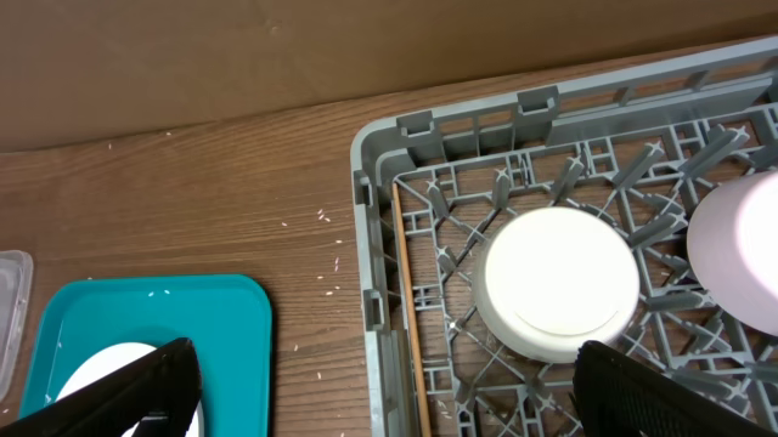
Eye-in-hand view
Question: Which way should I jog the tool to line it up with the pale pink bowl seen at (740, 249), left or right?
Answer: Right.

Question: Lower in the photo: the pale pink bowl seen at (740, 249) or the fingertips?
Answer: The fingertips.

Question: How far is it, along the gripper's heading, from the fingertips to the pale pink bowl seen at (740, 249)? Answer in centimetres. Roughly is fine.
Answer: 15 cm.

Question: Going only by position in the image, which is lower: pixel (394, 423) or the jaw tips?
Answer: Pixel (394, 423).

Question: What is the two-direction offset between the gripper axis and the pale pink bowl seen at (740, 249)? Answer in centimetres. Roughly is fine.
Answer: Right: 22 cm, down: 5 cm.

